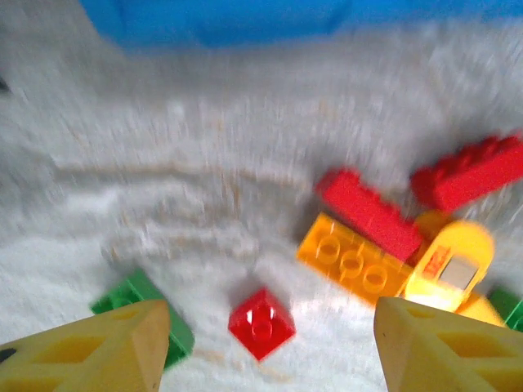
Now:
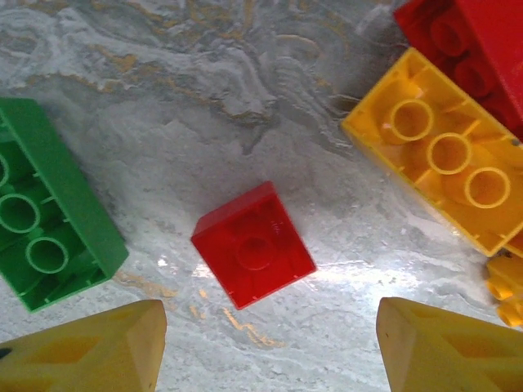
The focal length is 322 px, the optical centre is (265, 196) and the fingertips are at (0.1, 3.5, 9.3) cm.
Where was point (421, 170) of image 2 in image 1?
[340, 273]
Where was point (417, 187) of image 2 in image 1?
[340, 283]
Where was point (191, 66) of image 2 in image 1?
[212, 235]
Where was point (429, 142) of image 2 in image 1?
[341, 257]
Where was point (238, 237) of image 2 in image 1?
[252, 318]
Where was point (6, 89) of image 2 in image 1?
[123, 264]
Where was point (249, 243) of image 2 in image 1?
[259, 322]
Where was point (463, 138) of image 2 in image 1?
[356, 256]
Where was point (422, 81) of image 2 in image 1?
[330, 227]
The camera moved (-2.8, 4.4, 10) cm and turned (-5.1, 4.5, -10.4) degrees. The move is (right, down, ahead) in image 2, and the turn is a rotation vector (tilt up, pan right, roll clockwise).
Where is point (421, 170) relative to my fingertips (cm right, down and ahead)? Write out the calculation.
Match in image 1: (340, 273)
Lens distortion: small
Without the rotation = (340, 273) rotated by (5.1, -4.5, 10.4) degrees = (301, 252)
Parallax in x = 301 - 421 = -120 px
Pixels from centre = 301 - 265 = 36 px
Depth = (focal length * move right - pixels from centre * move ahead) / parallax = (322 * (-2.8) - 36 * 10) / (-120) = (-901.6 - 360) / (-120) = -1261.6 / (-120) = 10.5 cm
Right of the camera = (x - centre x) * depth / focal length = (421 - 265) * 10.5 / 322 = 5.1 cm
Down from the camera = (y - centre y) * depth / focal length = (170 - 196) * 10.5 / 322 = -0.8 cm
Offset = (right, down, depth) - fingertips = (5.1, -0.8, 10.5) - (0.1, 3.5, 9.3) = (5.0, -4.3, 1.2) cm
Between the fingers? no
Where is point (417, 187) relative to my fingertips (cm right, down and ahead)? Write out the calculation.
Match in image 1: (340, 283)
Lens distortion: small
Without the rotation = (340, 283) rotated by (5.1, -4.5, 10.4) degrees = (299, 261)
Parallax in x = 299 - 417 = -118 px
Pixels from centre = 299 - 265 = 34 px
Depth = (focal length * move right - pixels from centre * move ahead) / parallax = (322 * (-2.8) - 34 * 10) / (-118) = (-901.6 - 340) / (-118) = -1241.6 / (-118) = 10.5 cm
Right of the camera = (x - centre x) * depth / focal length = (417 - 265) * 10.5 / 322 = 5.0 cm
Down from the camera = (y - centre y) * depth / focal length = (187 - 196) * 10.5 / 322 = -0.3 cm
Offset = (right, down, depth) - fingertips = (5.0, -0.3, 10.5) - (0.1, 3.5, 9.3) = (4.9, -3.8, 1.2) cm
Between the fingers? no
